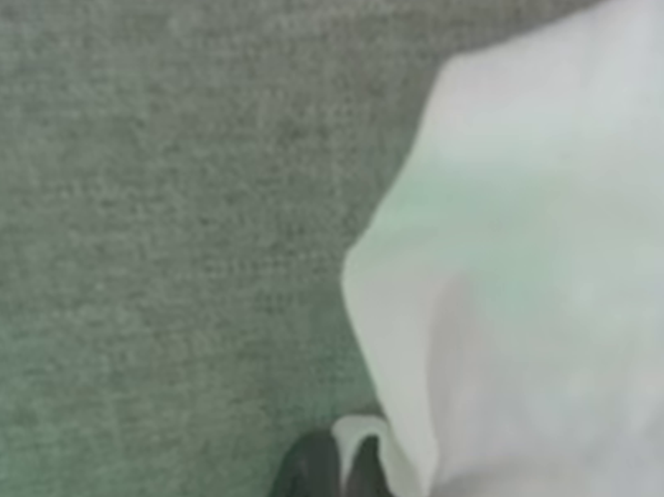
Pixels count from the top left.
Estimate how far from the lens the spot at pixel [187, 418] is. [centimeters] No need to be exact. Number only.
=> 9
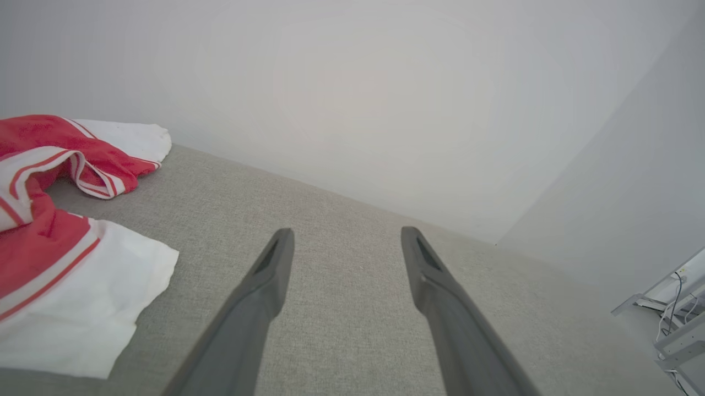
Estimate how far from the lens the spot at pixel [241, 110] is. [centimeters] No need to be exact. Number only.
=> 52
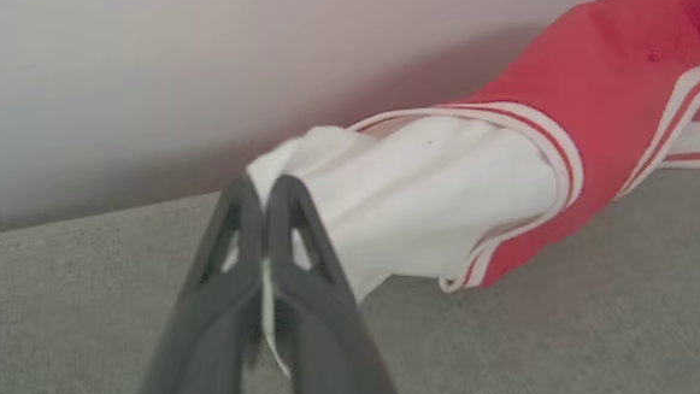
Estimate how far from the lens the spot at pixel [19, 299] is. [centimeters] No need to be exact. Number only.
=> 22
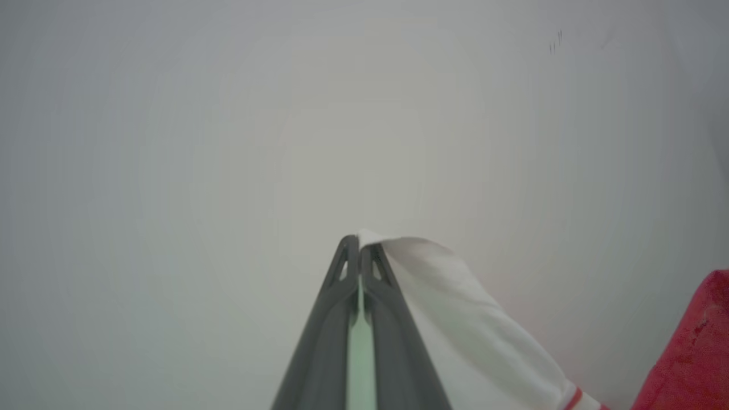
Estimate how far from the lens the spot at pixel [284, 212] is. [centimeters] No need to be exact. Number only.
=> 32
